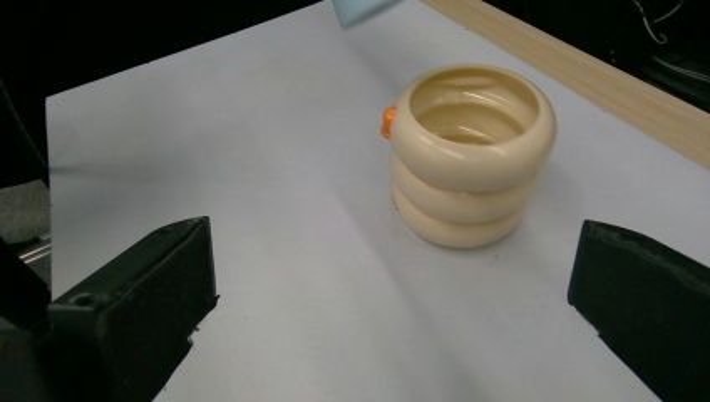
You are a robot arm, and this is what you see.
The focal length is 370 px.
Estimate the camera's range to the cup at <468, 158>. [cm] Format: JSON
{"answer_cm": 20.1}
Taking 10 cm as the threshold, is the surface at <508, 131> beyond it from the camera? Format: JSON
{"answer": true}
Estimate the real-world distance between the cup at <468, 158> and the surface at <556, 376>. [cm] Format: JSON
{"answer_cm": 14.2}
